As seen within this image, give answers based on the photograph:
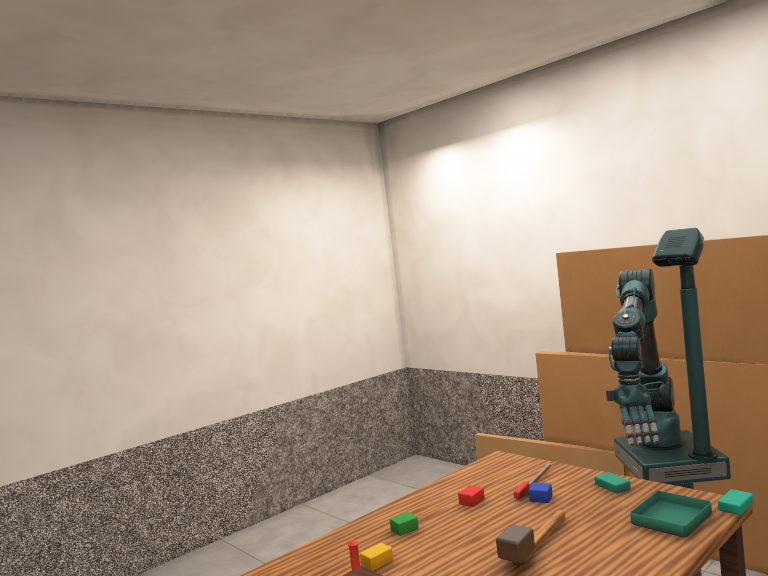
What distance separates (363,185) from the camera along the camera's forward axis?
466.2 centimetres

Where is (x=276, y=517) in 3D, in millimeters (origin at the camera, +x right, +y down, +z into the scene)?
(-692, 1477, 4020)

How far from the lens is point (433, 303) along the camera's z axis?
180.62 inches

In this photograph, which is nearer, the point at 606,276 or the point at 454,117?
the point at 606,276

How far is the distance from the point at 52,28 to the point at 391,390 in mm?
3266

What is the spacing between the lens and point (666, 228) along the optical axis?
3.281 meters

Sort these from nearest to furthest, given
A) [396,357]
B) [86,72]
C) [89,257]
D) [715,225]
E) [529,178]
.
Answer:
[86,72] → [715,225] → [89,257] → [529,178] → [396,357]

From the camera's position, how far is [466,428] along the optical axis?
4.501 metres

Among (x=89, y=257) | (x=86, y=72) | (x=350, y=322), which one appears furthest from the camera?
(x=350, y=322)

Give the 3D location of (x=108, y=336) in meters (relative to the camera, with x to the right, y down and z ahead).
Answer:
(-1.498, 0.264, 3.396)

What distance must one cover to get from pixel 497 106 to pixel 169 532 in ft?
10.619

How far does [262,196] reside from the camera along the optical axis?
407.5 cm

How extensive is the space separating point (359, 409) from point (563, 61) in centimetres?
268.3

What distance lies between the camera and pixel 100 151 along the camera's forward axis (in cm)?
340.2

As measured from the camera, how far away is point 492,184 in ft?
13.341

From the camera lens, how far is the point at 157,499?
3.544 m

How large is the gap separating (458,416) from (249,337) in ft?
5.354

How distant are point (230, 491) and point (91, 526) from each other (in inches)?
31.94

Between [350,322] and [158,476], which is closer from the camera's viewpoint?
[158,476]

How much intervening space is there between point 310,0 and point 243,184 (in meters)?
1.769

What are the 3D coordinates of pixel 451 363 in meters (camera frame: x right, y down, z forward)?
(0.490, 0.548, 4.530)

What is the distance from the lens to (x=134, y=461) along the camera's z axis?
3.466 meters

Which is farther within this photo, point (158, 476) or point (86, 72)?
point (158, 476)
